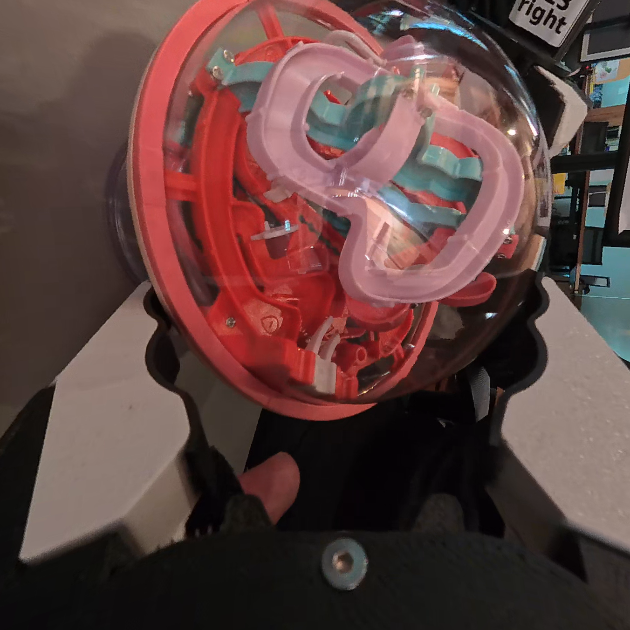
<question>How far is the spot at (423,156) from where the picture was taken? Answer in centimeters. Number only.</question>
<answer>10.1</answer>
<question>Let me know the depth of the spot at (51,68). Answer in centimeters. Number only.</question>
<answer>15.1</answer>
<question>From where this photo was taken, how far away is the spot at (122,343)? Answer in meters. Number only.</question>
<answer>0.097</answer>
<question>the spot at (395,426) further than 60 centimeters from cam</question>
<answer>no</answer>
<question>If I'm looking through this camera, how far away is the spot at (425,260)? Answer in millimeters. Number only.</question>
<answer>100</answer>
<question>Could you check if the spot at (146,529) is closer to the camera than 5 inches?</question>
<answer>yes</answer>
